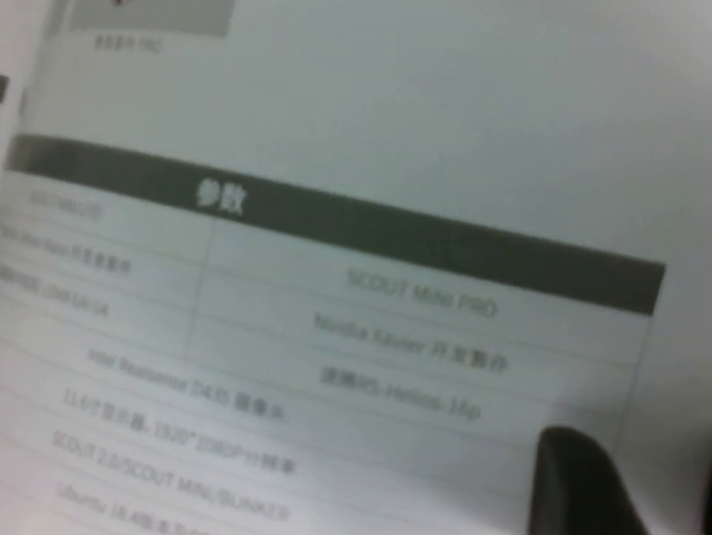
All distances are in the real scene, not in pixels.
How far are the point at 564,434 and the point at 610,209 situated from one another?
0.103 feet

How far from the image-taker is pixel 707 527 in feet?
0.40

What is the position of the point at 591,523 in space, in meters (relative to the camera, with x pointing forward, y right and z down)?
(0.088, 0.025, 0.027)

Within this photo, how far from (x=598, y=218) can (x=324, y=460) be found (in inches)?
2.06

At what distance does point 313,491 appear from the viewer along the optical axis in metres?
0.12

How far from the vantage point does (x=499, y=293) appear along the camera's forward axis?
0.12m

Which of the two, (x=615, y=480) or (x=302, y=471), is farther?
(x=302, y=471)

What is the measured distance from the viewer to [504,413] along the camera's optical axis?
0.383ft

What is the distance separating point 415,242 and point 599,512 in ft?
0.14

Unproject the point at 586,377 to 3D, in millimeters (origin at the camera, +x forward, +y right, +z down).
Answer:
(116, 32, 15)

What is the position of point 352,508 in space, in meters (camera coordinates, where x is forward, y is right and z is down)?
(0.120, -0.001, 0.035)

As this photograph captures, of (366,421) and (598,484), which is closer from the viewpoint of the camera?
(598,484)

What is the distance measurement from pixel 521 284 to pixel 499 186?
14 mm

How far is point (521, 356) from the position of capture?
0.12 meters

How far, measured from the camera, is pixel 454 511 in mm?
118

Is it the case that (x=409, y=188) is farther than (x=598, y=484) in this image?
Yes

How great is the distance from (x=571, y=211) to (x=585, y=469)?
3.5cm

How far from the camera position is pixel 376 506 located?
0.392 feet

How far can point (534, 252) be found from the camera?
114 mm

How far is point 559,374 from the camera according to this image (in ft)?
0.38
